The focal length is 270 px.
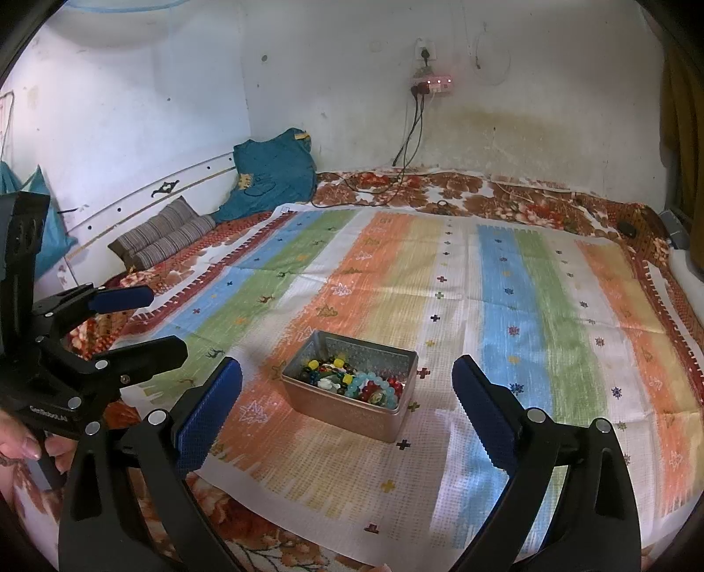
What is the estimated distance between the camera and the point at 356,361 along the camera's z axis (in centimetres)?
35.8

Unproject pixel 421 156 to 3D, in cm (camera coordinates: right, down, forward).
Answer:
(29.5, -55.3, 102.1)

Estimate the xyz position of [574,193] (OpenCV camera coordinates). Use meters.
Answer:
(0.895, -0.378, 0.761)

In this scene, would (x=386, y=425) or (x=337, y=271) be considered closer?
(x=386, y=425)

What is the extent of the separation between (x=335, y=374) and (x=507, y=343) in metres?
0.27

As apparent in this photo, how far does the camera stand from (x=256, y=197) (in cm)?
99.8

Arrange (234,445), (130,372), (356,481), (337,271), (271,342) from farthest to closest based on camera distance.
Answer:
(337,271)
(271,342)
(234,445)
(356,481)
(130,372)

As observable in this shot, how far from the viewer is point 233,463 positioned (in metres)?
0.24

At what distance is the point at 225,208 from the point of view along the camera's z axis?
3.254 ft

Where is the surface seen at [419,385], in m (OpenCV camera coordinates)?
(0.091, 0.131, 0.339)

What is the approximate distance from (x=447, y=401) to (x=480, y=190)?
2.782 feet

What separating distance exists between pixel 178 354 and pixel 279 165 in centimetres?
119.5

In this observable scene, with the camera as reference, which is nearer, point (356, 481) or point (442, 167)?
point (356, 481)

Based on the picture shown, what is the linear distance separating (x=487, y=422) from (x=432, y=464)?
0.22 m

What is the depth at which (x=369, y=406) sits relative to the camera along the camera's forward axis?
25.3cm

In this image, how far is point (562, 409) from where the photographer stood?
0.836ft

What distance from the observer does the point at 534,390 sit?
11.56 inches

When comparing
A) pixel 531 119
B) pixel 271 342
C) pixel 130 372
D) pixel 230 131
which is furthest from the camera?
pixel 230 131

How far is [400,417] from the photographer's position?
0.866ft

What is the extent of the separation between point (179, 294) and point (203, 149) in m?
0.86

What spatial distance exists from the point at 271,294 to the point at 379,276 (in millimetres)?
226

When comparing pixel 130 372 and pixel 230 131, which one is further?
pixel 230 131

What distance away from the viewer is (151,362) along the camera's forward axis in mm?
100
